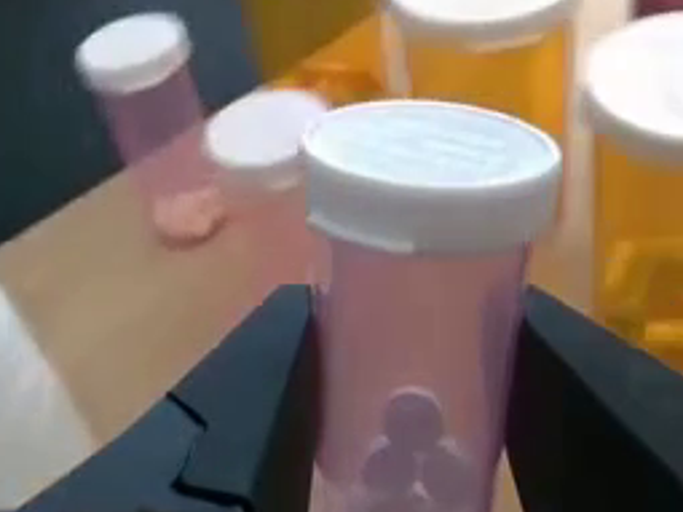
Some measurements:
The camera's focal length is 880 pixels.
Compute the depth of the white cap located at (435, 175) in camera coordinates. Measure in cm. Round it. around 8 cm
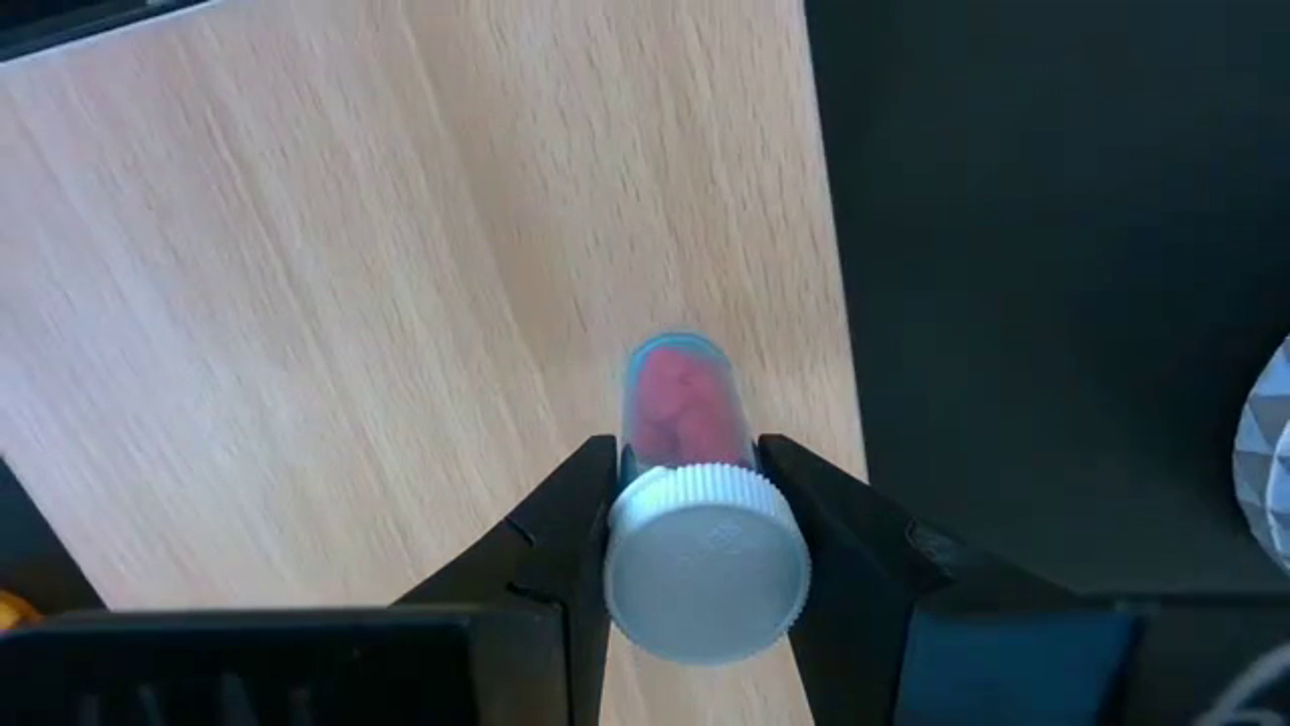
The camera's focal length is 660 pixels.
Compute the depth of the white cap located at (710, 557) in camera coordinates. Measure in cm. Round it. around 8 cm
